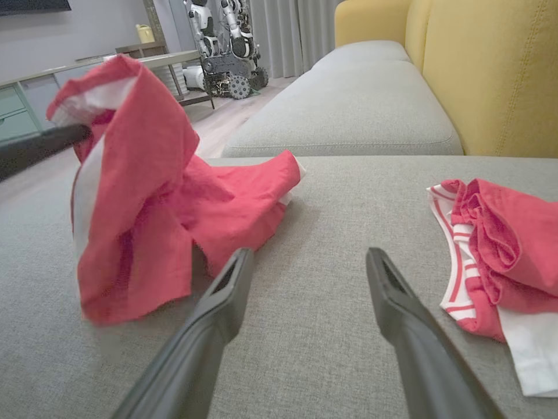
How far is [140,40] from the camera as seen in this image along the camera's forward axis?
9.538 ft

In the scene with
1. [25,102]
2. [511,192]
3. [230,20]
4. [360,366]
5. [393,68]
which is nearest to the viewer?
[360,366]

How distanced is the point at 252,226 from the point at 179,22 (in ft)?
13.635

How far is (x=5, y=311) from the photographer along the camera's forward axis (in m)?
0.280

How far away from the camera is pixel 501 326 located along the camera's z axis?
162 millimetres

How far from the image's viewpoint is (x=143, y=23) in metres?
3.134

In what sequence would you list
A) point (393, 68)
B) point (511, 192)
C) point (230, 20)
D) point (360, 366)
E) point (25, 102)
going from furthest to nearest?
point (230, 20) → point (25, 102) → point (393, 68) → point (511, 192) → point (360, 366)

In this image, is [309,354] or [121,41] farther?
[121,41]

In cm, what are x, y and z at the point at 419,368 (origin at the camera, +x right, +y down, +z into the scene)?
(3.2, 3.7, 6.1)

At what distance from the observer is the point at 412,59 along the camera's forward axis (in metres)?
1.631

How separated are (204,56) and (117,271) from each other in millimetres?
3262

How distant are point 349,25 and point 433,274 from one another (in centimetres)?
285.3

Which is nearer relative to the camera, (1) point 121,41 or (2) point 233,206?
(2) point 233,206

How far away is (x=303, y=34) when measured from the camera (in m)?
3.389

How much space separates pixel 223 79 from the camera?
299.2 cm

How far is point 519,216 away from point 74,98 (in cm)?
32.6

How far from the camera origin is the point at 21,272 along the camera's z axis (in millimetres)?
324

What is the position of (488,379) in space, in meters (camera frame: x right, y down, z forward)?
(0.124, 0.101, 0.150)

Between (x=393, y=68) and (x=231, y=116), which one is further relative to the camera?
(x=231, y=116)

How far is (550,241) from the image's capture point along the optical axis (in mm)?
175

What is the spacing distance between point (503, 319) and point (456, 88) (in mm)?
738

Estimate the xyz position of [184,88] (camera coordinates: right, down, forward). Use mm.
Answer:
(-1049, -1345, 3428)

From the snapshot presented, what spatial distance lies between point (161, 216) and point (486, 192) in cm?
25.3
